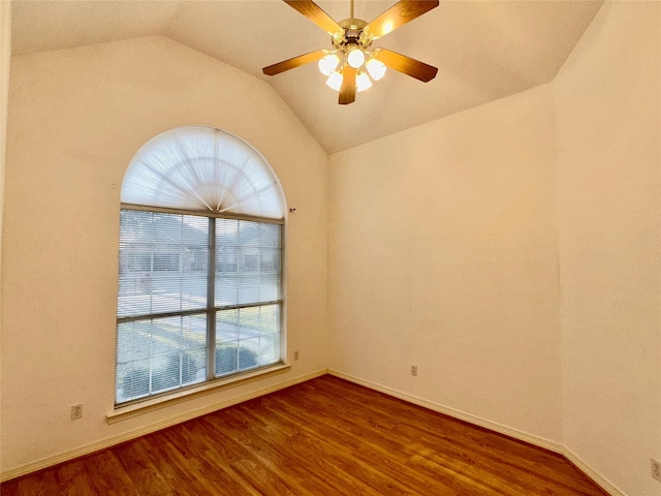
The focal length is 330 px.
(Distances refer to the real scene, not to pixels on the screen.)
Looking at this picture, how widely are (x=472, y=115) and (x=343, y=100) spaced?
1416mm

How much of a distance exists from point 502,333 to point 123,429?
3.35 metres

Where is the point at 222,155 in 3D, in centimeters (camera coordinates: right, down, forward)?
(-116, -99, 351)

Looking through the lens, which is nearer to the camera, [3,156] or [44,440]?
[3,156]

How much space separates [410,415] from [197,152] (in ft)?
11.1

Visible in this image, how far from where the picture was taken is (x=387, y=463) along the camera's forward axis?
2.45 meters

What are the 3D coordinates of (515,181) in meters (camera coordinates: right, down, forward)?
(1.61, -0.58, 2.83)

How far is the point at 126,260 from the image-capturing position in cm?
286

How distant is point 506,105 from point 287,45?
209 centimetres

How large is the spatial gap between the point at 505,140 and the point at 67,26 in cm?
349

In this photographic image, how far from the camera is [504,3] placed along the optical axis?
231 centimetres

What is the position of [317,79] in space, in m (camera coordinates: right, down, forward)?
(-0.14, -1.80, 3.48)

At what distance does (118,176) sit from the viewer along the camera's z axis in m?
2.77

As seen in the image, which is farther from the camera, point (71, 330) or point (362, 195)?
point (362, 195)

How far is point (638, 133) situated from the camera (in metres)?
1.94

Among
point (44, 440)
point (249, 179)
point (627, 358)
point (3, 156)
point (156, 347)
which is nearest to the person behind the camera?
point (3, 156)

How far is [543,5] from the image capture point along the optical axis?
7.37 feet

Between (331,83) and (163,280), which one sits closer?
(331,83)

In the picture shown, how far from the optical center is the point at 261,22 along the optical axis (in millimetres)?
2895

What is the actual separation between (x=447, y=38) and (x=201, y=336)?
11.6 ft

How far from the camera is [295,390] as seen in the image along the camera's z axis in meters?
3.85

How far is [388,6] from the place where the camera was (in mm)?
2564

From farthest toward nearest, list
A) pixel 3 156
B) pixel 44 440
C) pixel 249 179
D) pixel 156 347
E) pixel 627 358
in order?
pixel 249 179 > pixel 156 347 > pixel 44 440 > pixel 627 358 > pixel 3 156
